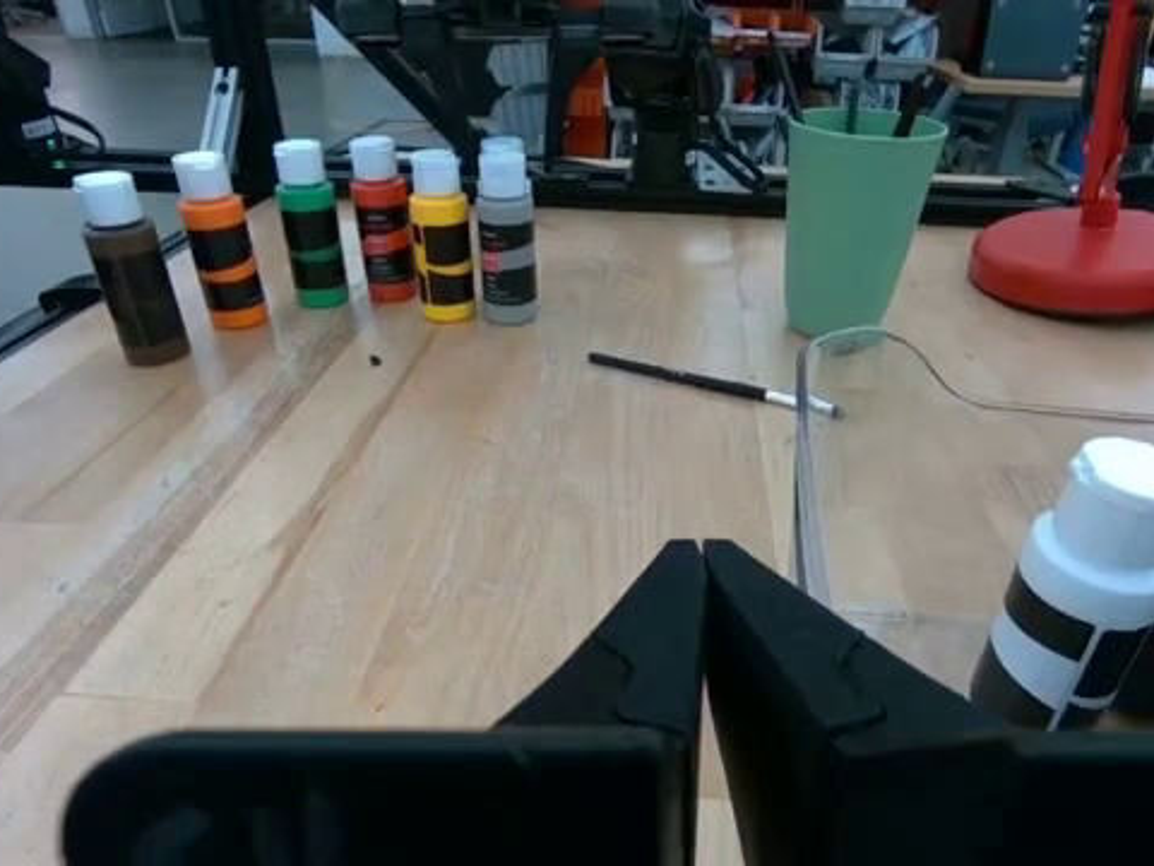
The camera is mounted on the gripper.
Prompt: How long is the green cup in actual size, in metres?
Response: Around 0.125 meters.

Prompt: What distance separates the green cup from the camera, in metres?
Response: Around 0.431 meters.

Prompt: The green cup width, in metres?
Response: Around 0.072 meters.

